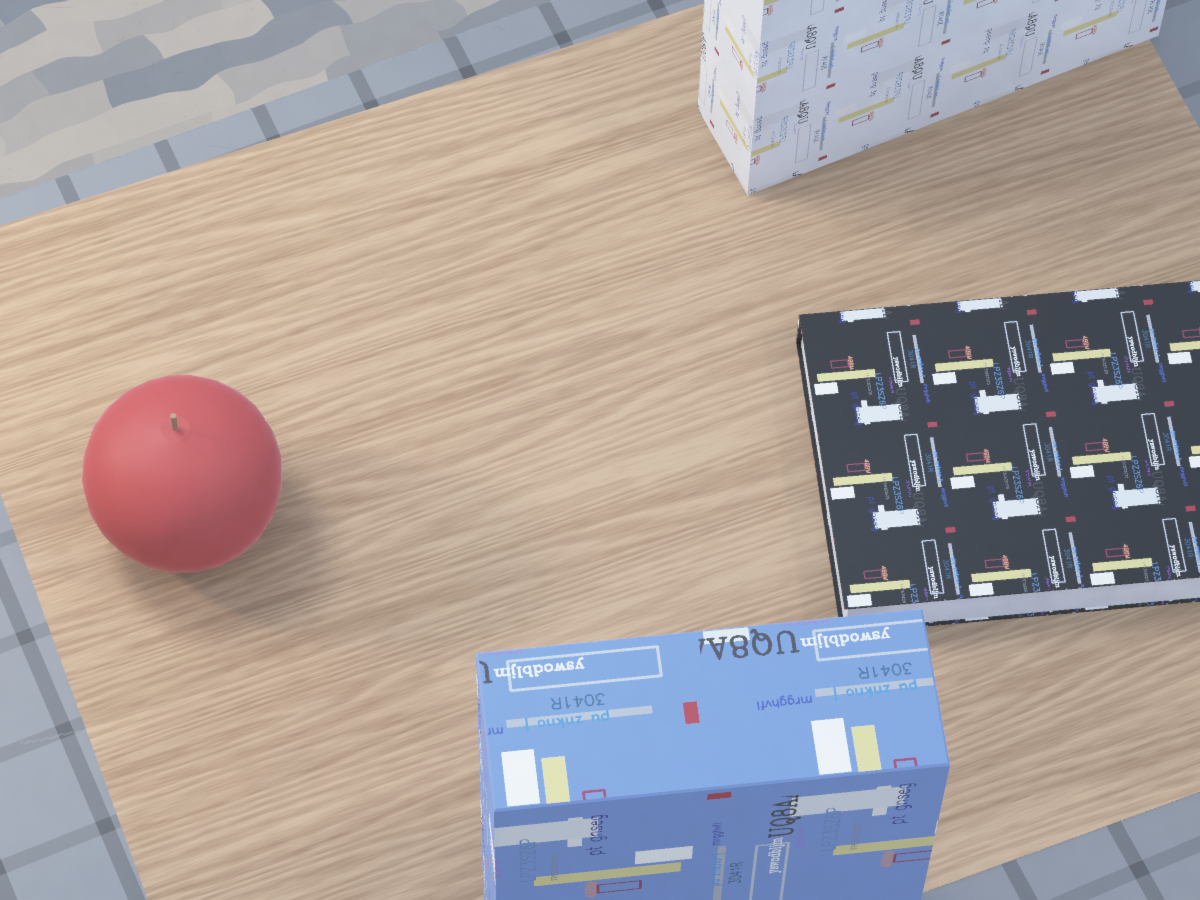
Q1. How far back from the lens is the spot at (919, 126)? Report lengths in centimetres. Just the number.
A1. 177

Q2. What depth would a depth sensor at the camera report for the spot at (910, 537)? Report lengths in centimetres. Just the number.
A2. 165

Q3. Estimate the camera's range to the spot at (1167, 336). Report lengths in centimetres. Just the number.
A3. 170

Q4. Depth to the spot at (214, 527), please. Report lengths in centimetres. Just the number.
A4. 161

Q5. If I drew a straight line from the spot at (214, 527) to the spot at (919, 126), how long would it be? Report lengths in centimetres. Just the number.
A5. 39

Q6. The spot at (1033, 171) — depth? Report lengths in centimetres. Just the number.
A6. 177

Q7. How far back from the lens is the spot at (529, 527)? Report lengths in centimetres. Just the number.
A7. 168

